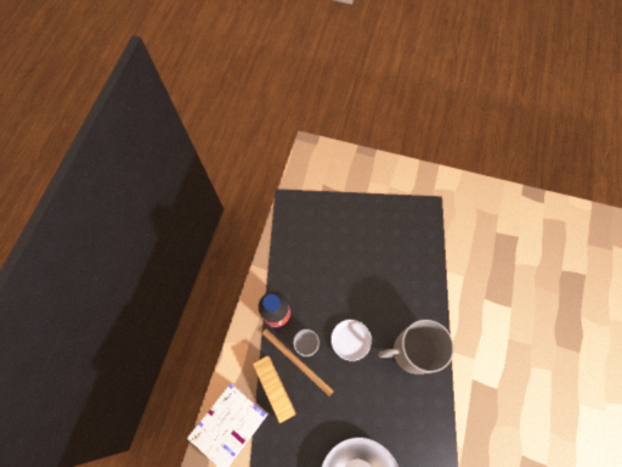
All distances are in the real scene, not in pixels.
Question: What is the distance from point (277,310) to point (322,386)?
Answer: ~18 cm

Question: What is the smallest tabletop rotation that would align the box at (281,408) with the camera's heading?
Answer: ~26 degrees

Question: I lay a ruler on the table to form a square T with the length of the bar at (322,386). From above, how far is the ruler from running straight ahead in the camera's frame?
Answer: ~41 degrees

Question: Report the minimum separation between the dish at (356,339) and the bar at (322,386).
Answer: ~6 cm

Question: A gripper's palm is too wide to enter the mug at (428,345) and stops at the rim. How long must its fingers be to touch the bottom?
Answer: ~11 cm

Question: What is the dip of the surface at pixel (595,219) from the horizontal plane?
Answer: ~0 degrees

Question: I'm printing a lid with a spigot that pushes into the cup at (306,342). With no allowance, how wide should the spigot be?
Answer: ~5 cm

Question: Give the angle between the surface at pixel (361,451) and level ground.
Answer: ~34 degrees

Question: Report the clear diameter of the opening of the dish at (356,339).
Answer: ~8 cm

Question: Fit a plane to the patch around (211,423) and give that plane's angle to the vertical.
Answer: ~90 degrees

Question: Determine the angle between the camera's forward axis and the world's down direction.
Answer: ~21 degrees

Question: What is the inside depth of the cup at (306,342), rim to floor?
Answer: ~3 cm

